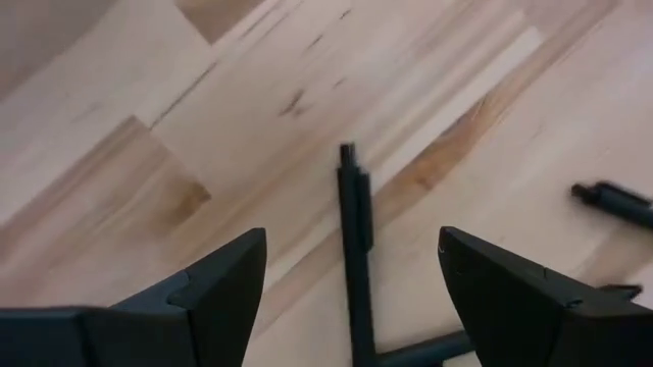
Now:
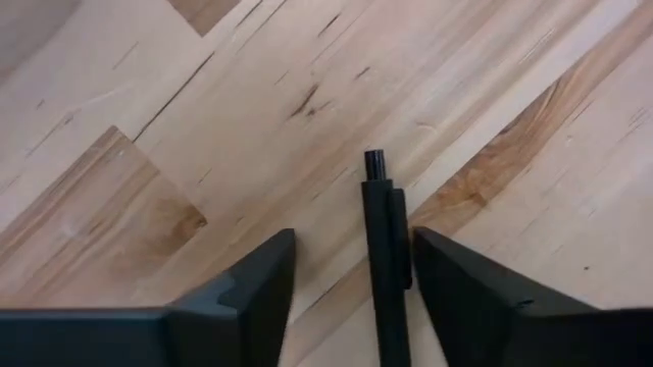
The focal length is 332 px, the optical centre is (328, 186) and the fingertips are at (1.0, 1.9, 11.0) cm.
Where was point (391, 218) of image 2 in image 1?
[359, 197]
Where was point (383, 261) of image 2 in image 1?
[352, 231]
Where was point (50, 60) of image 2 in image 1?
[78, 58]
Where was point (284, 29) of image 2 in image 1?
[278, 44]
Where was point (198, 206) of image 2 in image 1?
[204, 183]
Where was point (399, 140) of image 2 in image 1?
[367, 136]
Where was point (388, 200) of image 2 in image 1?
[356, 183]
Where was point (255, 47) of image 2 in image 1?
[254, 57]
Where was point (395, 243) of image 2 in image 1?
[362, 214]
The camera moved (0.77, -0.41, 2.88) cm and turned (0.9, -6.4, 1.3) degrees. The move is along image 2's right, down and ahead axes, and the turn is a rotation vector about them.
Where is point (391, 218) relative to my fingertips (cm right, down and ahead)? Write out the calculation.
Match in image 1: (359, 197)
Lens distortion: small
Without the rotation = (359, 197) rotated by (-0.9, 6.4, -1.3) degrees = (397, 201)
Parallax in y = 201 - 218 = -17 px
Pixels from centre = 201 - 186 = 15 px
Depth = (focal length · move down - pixels from centre · move ahead) / parallax = (332 · (-0.41) - 15 · 2.88) / (-17) = (-136.12 - 43.2) / (-17) = -179.32 / (-17) = 10.5 cm
Right of the camera = (x - centre x) · depth / focal length = (391 - 328) · 10.5 / 332 = 2.0 cm
Down from the camera = (y - centre y) · depth / focal length = (218 - 186) · 10.5 / 332 = 1.0 cm
From the fingertips = (right, down, depth) - fingertips = (2.0, 1.0, 10.5) - (1.0, 1.9, 11.0) = (1.0, -0.9, -0.5) cm
Would the fingertips close on that exact spot? yes
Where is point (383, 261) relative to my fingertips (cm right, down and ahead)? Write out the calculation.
Match in image 1: (352, 231)
Lens distortion: small
Without the rotation = (352, 231) rotated by (-0.9, 6.4, -1.3) degrees = (391, 236)
Parallax in y = 236 - 261 = -25 px
Pixels from centre = 236 - 186 = 50 px
Depth = (focal length · move down - pixels from centre · move ahead) / parallax = (332 · (-0.41) - 50 · 2.88) / (-25) = (-136.12 - 144) / (-25) = -280.12 / (-25) = 11.2 cm
Right of the camera = (x - centre x) · depth / focal length = (383 - 328) · 11.2 / 332 = 1.9 cm
Down from the camera = (y - centre y) · depth / focal length = (261 - 186) · 11.2 / 332 = 2.5 cm
From the fingertips = (right, down, depth) - fingertips = (1.9, 2.5, 11.2) - (1.0, 1.9, 11.0) = (0.9, 0.6, 0.2) cm
Would the fingertips close on that exact spot? yes
